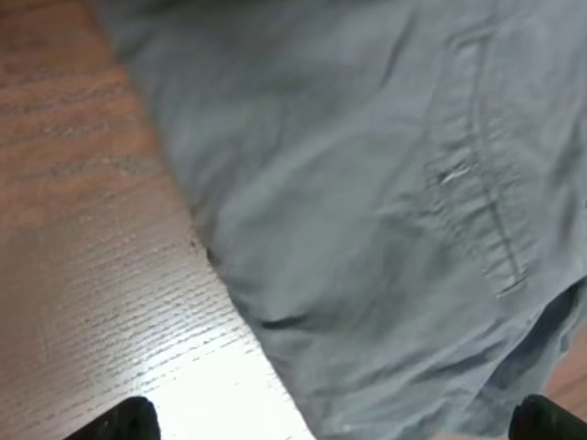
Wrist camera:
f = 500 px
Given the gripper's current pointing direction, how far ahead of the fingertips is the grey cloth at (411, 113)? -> Around 19 centimeters forward.
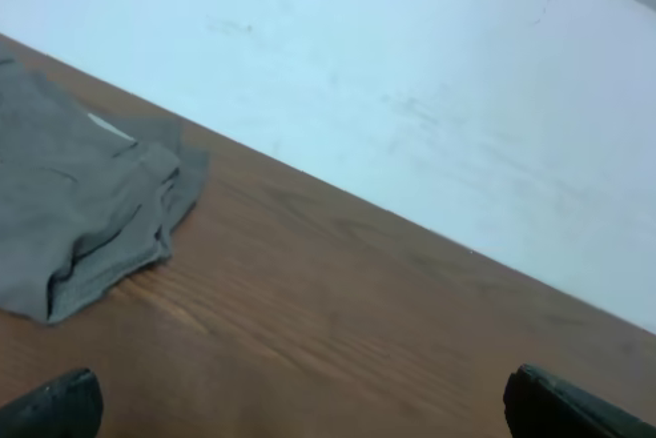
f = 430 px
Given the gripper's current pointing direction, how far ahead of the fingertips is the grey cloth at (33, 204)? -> Around 22 centimeters forward.
